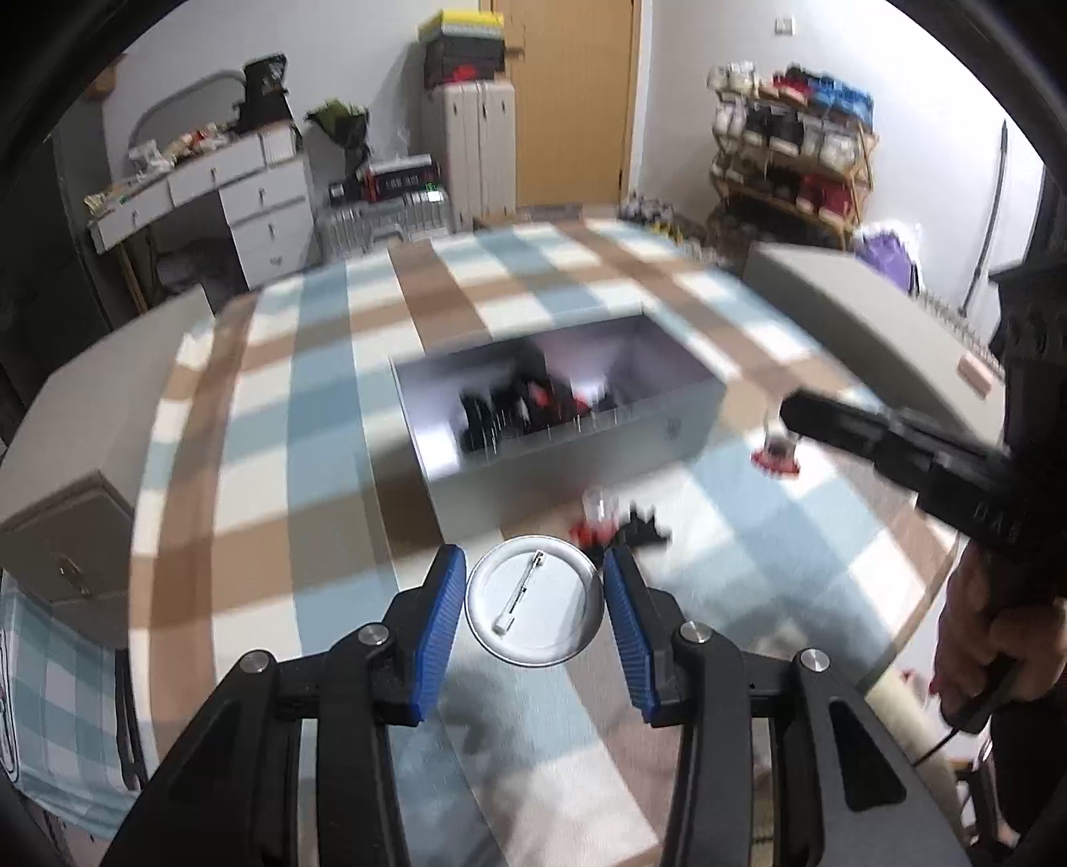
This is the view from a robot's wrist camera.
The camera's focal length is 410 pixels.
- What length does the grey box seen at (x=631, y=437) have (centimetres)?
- 19.6cm
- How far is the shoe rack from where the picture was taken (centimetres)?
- 136.4cm
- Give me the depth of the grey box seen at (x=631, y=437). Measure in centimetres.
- 21.5cm
